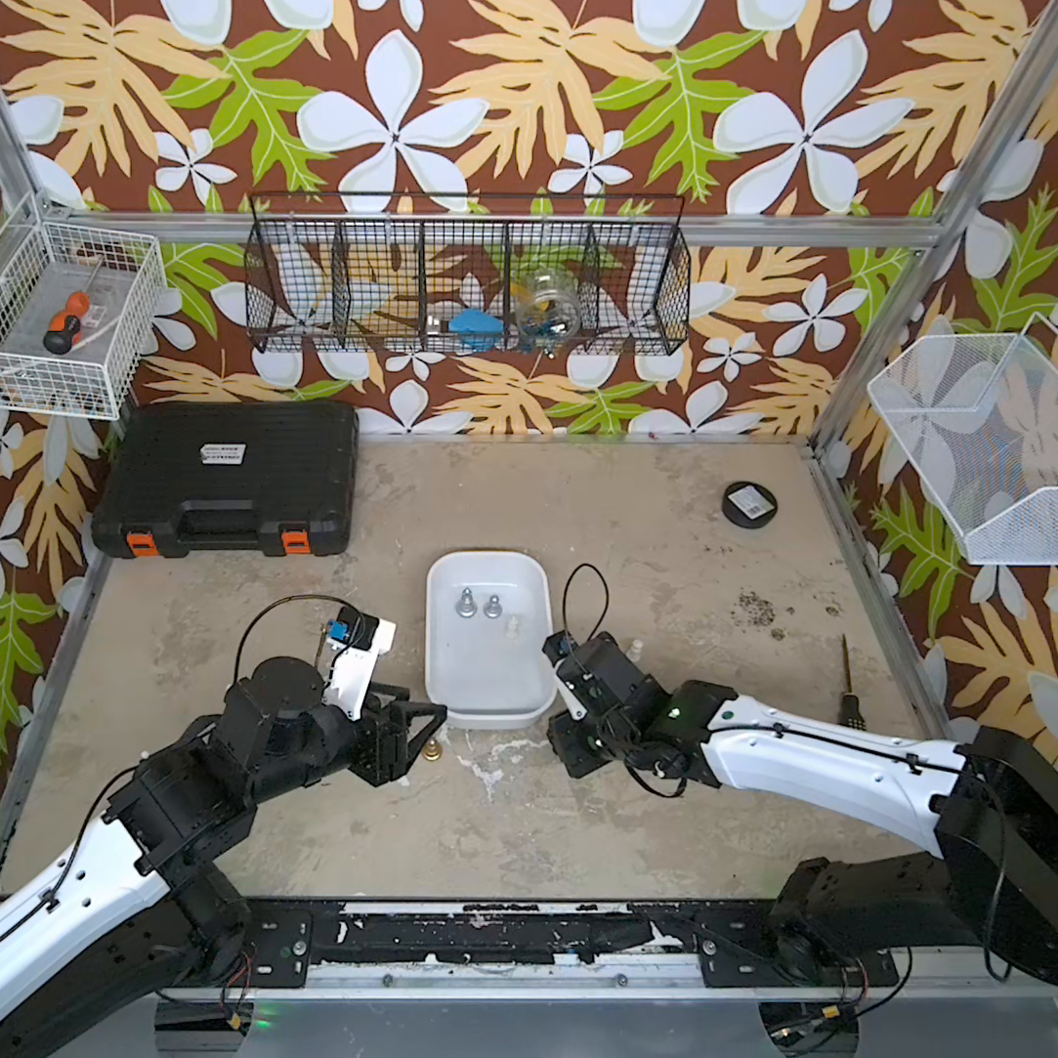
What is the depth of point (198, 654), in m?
0.98
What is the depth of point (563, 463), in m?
1.22
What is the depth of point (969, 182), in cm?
89.3
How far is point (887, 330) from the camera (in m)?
1.08
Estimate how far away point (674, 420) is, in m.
1.26
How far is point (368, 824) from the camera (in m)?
0.84
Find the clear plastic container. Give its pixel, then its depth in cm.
(548, 308), 100.2 cm
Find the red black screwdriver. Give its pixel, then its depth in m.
(63, 327), 0.810 m
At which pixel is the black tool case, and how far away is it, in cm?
(176, 478), 110.7 cm
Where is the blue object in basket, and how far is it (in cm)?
(476, 327), 97.8 cm
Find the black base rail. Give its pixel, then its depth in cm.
(323, 944), 76.6 cm
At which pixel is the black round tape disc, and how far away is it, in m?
(747, 503), 1.125 m
